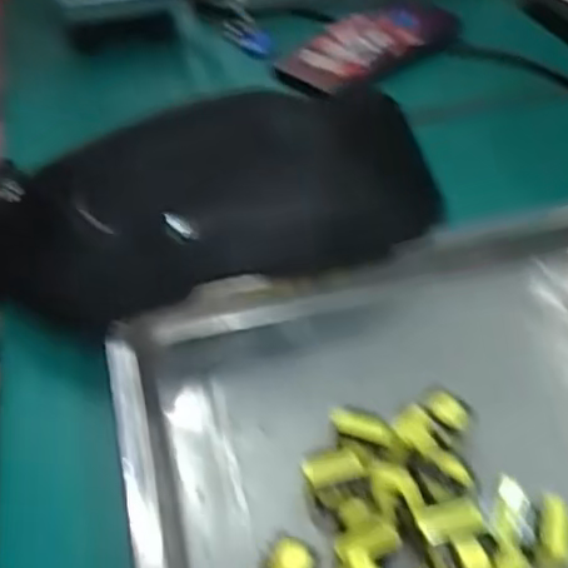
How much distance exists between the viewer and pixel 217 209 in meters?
0.436

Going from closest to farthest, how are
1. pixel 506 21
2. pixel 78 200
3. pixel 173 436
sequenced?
pixel 173 436, pixel 78 200, pixel 506 21

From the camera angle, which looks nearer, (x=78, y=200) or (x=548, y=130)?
(x=78, y=200)

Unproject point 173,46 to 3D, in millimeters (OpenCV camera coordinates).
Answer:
(-100, -214, 721)

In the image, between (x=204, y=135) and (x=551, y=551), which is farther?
(x=204, y=135)

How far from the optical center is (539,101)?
62.7 cm

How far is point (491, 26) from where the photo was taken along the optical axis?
692mm

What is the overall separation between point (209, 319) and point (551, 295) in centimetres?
18.4

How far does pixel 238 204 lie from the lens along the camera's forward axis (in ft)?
1.438

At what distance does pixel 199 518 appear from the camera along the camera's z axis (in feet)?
1.151

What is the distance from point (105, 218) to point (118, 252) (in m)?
0.024

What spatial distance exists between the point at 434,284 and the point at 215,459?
0.164 metres

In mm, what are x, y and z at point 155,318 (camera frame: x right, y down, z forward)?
(-68, 18, 422)

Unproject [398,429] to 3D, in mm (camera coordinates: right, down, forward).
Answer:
(51, 65, 361)

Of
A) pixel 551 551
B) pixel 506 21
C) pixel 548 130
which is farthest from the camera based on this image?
pixel 506 21

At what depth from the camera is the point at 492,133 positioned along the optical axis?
627 millimetres

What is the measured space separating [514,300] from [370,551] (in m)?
0.183

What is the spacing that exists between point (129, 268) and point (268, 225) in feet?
0.259

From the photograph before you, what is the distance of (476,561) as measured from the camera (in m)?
0.295

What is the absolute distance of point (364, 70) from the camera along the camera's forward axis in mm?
661

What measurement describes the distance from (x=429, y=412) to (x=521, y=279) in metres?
0.119

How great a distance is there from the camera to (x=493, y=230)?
17.97 inches

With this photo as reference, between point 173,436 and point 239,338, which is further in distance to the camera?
point 239,338
